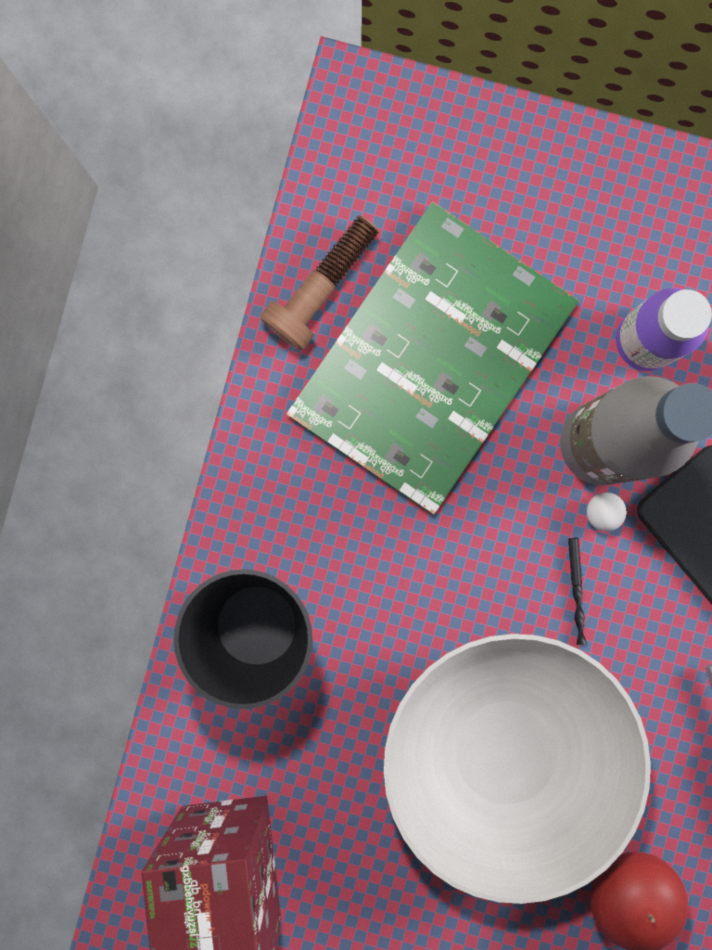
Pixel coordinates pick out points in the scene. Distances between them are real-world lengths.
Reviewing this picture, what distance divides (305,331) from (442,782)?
1.059 ft

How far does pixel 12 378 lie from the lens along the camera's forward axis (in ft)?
4.80

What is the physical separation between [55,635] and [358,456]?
858 mm

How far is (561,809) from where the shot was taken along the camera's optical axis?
2.758ft

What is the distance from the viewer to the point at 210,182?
160.7 cm

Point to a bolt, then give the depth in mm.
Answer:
(318, 286), 837 mm

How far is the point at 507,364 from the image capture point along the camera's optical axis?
2.797 feet

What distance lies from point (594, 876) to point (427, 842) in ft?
0.36

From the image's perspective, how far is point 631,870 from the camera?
0.80m

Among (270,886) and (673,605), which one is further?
(673,605)

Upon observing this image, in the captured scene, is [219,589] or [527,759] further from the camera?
[527,759]

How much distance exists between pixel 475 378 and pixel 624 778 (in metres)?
0.29

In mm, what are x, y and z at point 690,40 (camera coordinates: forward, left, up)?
(1073, -292, 380)

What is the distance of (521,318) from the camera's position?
85.4cm

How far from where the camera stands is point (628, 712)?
2.631 feet

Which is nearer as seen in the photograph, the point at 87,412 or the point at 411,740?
the point at 411,740

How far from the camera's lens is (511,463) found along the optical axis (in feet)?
2.83

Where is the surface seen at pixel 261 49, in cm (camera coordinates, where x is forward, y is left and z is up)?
(161.4, 12.4, 55.9)
